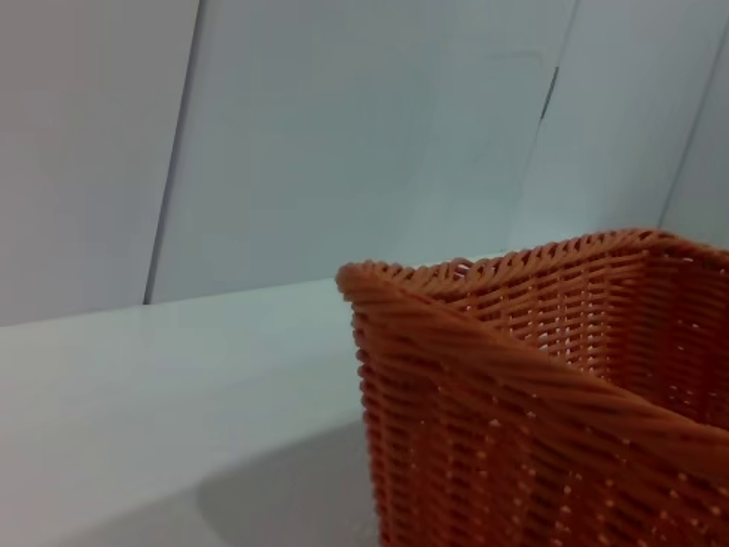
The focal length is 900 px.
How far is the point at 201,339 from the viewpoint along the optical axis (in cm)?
59.4

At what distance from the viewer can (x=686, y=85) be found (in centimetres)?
112.9

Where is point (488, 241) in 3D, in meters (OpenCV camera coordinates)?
(0.128, -0.033, 0.940)

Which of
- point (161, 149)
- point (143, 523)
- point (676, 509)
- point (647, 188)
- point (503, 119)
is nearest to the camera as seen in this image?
point (676, 509)

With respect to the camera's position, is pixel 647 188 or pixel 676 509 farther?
pixel 647 188

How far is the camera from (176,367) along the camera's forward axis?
54.3 centimetres

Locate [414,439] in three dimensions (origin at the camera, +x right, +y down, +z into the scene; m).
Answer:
(0.019, 0.062, 0.343)

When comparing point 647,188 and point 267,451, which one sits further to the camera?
point 647,188

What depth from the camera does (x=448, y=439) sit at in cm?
33.1

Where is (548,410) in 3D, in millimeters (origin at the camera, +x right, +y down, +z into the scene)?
(59, 44, 294)

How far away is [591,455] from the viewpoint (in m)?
0.290

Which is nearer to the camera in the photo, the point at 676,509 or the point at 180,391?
the point at 676,509

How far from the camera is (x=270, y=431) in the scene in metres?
0.499

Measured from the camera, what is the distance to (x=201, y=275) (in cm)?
65.0

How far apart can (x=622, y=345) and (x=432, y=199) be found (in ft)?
1.040

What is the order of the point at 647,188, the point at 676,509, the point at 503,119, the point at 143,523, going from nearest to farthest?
the point at 676,509
the point at 143,523
the point at 503,119
the point at 647,188

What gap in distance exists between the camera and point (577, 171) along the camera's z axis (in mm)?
1014

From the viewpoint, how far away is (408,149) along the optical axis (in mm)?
765

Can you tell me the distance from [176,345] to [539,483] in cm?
32.0

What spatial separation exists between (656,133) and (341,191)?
0.558 metres

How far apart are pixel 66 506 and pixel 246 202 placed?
0.306 meters

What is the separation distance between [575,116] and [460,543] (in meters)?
0.688

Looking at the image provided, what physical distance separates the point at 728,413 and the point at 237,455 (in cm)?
28.5
